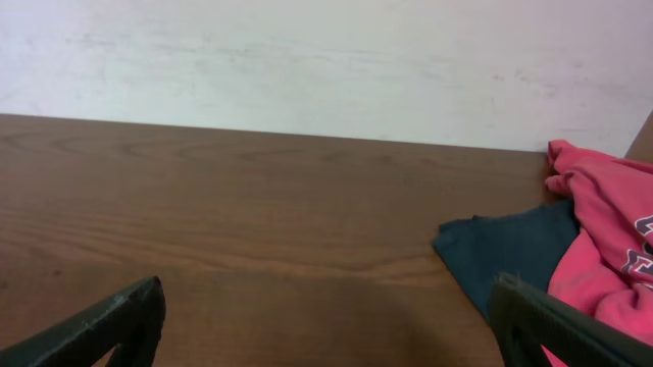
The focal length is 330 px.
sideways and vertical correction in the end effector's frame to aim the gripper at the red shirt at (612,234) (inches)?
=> Move 11.3 inches to the right and 4.4 inches down.
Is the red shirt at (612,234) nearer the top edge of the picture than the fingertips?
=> Yes.
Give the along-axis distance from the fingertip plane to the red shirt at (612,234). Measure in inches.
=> Approx. 8.1 inches.
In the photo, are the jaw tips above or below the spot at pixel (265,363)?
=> In the photo, the jaw tips are above the spot at pixel (265,363).
